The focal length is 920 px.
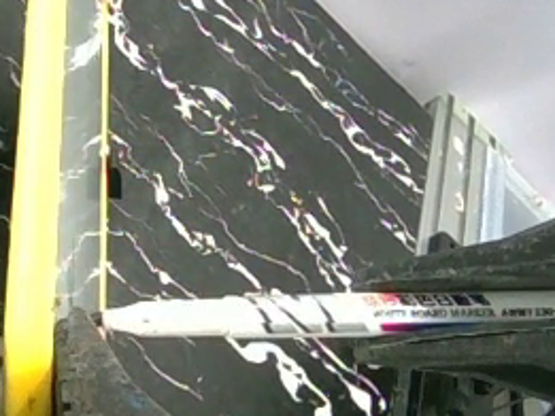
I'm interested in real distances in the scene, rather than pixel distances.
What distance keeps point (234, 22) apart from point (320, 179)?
0.436ft

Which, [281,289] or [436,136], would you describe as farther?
[436,136]

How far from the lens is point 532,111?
89.9cm

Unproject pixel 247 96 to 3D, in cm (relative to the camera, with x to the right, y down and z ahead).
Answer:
(-2.3, -7.8, 65.7)

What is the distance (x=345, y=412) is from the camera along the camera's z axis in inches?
22.26

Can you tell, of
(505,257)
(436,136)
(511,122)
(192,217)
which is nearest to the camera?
(505,257)

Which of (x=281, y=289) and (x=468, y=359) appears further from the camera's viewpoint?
(x=281, y=289)

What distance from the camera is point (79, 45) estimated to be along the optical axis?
150 millimetres

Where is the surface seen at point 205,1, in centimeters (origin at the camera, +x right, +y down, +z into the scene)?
(-5.4, -15.1, 67.8)

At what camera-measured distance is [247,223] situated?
58.2 cm

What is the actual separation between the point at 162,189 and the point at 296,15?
28.8cm

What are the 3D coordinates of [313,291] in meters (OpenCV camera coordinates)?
(0.020, 0.053, 0.600)

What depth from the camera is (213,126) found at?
1.996ft

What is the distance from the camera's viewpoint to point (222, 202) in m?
0.574

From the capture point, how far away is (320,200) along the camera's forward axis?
65.8 centimetres

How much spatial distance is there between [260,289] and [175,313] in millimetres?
346

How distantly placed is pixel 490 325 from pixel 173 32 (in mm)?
442

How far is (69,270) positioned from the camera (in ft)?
0.425

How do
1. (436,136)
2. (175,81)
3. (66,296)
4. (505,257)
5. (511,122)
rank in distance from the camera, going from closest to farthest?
(66,296)
(505,257)
(175,81)
(436,136)
(511,122)

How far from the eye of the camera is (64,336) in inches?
4.76

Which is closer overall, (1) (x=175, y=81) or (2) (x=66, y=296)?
(2) (x=66, y=296)

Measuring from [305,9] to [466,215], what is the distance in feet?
0.706

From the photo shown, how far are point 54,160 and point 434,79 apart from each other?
78.5 centimetres
